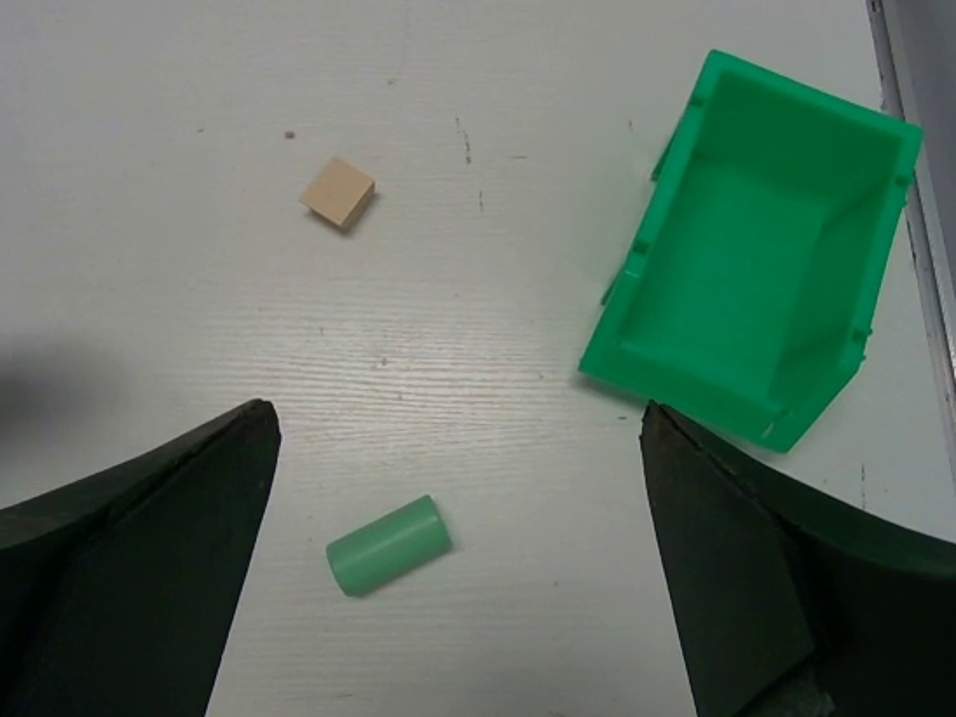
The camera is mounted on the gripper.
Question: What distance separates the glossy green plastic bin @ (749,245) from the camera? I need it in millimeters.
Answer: About 419 mm

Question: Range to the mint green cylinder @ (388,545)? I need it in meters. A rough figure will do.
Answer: About 0.35 m

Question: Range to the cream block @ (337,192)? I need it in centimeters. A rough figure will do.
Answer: About 40 cm

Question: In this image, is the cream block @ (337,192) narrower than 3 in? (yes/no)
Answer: Yes

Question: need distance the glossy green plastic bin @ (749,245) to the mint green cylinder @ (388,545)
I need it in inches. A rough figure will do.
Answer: About 11 in

